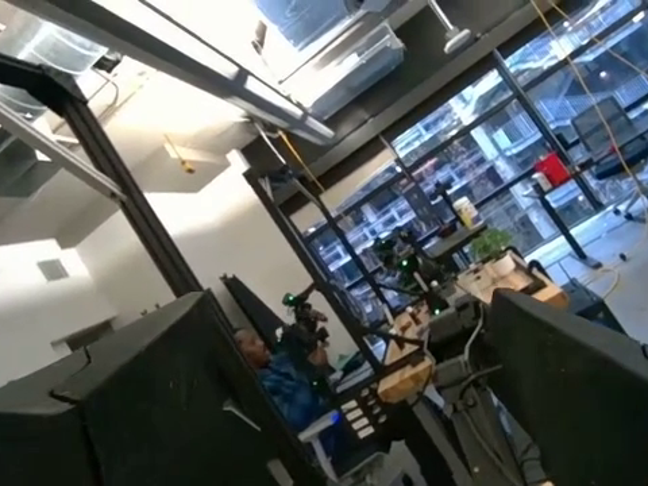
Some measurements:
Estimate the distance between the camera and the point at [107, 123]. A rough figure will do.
323 centimetres.
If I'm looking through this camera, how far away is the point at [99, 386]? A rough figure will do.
6 centimetres.
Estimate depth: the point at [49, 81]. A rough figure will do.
67 centimetres.
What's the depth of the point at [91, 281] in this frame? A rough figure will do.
427 centimetres.
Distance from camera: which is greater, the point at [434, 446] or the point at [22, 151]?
The point at [22, 151].
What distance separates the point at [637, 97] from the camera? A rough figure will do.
410 centimetres.
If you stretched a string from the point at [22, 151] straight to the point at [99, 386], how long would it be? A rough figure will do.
263 centimetres.
